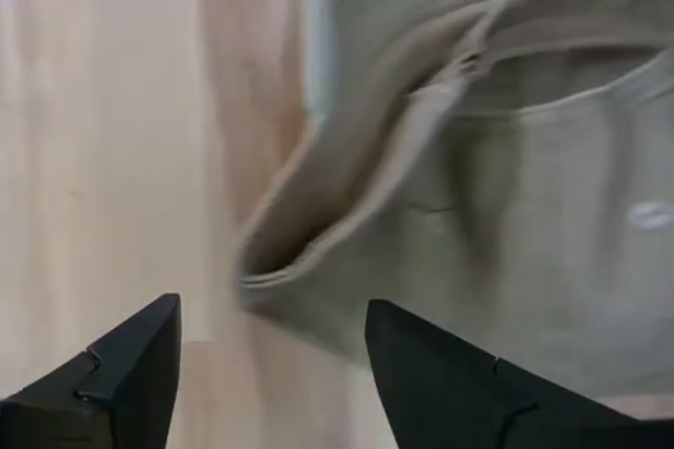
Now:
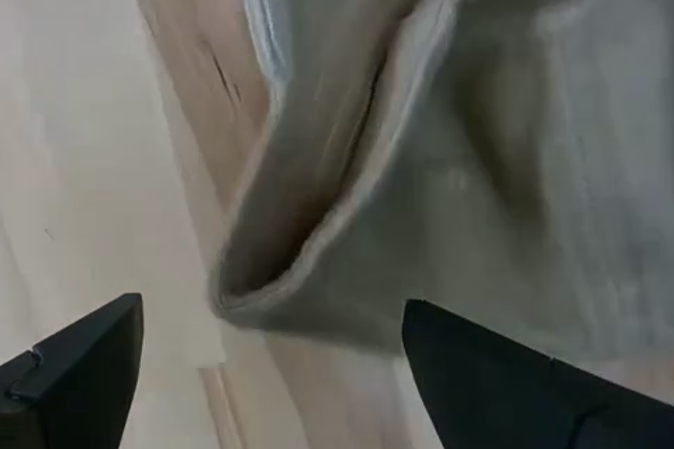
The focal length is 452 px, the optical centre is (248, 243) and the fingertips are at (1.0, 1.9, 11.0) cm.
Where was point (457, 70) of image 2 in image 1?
[452, 137]
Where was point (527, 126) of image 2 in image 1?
[497, 192]
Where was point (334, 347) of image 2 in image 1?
[303, 341]
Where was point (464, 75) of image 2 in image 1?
[457, 142]
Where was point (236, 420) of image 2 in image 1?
[206, 397]
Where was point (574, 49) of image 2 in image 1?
[544, 142]
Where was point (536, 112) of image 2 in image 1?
[506, 183]
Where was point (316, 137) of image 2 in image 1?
[333, 164]
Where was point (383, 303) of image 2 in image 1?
[353, 311]
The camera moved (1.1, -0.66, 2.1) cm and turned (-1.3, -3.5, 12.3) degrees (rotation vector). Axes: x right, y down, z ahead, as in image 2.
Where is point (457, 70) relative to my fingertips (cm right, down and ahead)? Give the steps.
In image 1: (452, 137)
Lens distortion: small
Corrected for the turn = (452, 137) rotated by (1.3, 3.5, -12.3) degrees = (458, 77)
Shift in y = 77 - 70 = 7 px, too small to triangulate
Depth ≈ 13.7 cm
Right of the camera = (x - centre x) · depth / focal length = (457 - 248) · 13.7 / 452 = 6.3 cm
Down from the camera = (y - centre y) · depth / focal length = (70 - 243) · 13.7 / 452 = -5.2 cm
From the fingertips = (right, down, depth) - fingertips = (6.3, -5.2, 13.7) - (1.0, 1.9, 11.0) = (5.3, -7.1, 2.7) cm
Between the fingers? no
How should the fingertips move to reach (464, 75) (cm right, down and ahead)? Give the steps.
In image 1: (457, 142)
Lens distortion: small
Corrected for the turn = (457, 142) rotated by (1.3, 3.5, -12.3) degrees = (464, 81)
Shift in y = 81 - 75 = 6 px, too small to triangulate
Depth ≈ 13.8 cm
Right of the camera = (x - centre x) · depth / focal length = (464 - 248) · 13.8 / 452 = 6.6 cm
Down from the camera = (y - centre y) · depth / focal length = (75 - 243) · 13.8 / 452 = -5.1 cm
From the fingertips = (right, down, depth) - fingertips = (6.6, -5.1, 13.8) - (1.0, 1.9, 11.0) = (5.6, -7.0, 2.8) cm
Between the fingers? no
